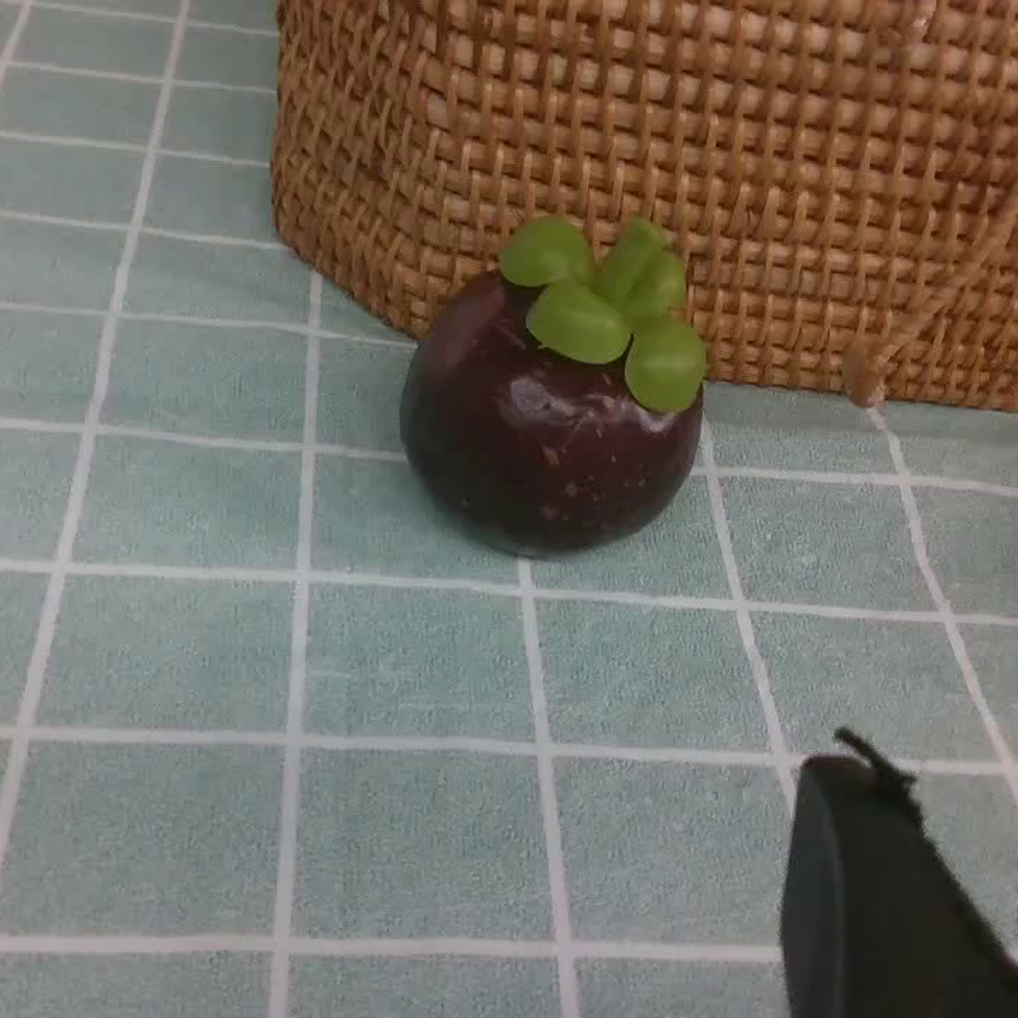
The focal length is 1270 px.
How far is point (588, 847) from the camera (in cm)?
23.5
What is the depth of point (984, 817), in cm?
25.6
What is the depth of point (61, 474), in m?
0.28
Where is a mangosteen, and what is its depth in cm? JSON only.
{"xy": [562, 365], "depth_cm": 25.3}
